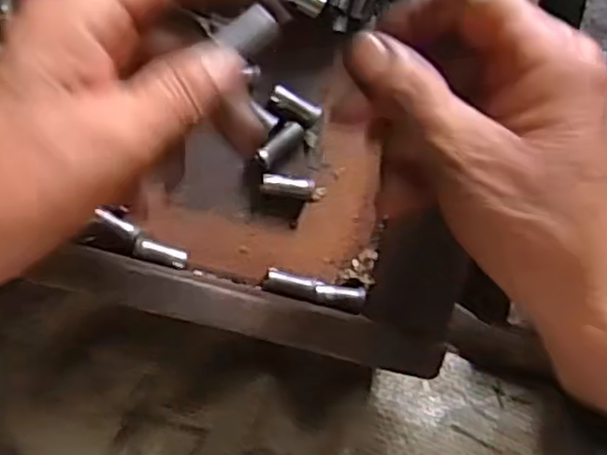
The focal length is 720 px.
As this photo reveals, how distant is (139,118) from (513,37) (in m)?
0.12

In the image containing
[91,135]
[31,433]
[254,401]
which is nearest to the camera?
[91,135]

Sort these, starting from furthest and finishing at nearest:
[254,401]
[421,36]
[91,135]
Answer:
1. [254,401]
2. [421,36]
3. [91,135]

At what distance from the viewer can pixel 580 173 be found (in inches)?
9.15

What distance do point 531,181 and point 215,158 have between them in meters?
0.16

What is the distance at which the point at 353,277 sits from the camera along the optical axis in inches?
14.11

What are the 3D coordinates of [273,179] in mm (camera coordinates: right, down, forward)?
(-15, -23, 338)

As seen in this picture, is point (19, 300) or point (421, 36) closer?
point (421, 36)

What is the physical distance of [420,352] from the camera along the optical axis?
31.2 centimetres

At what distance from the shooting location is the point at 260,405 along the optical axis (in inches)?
13.92

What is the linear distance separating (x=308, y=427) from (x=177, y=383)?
0.226 feet

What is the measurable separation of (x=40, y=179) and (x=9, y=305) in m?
0.15

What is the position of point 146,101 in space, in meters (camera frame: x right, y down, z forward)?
(-0.047, -0.037, 0.206)

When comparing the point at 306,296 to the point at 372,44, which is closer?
the point at 372,44

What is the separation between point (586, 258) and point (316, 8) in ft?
0.54

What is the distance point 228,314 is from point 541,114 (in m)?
0.14

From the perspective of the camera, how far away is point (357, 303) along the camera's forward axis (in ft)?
1.14

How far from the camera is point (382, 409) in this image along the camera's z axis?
35.7cm

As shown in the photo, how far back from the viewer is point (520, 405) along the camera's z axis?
0.37 metres

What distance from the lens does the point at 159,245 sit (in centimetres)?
32.1

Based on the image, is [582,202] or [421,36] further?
[421,36]

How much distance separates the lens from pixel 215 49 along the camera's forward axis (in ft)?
0.75

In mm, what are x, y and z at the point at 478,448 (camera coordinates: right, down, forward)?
(82, 106, 361)
